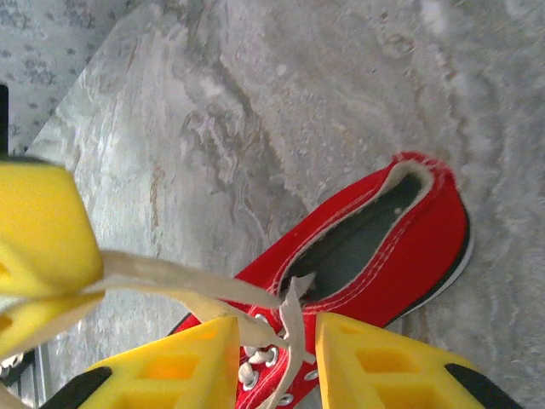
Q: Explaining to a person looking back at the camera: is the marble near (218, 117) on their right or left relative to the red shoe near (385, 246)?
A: right
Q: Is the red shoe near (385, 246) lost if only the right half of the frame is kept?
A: no
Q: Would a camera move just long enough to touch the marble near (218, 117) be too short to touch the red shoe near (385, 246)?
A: no
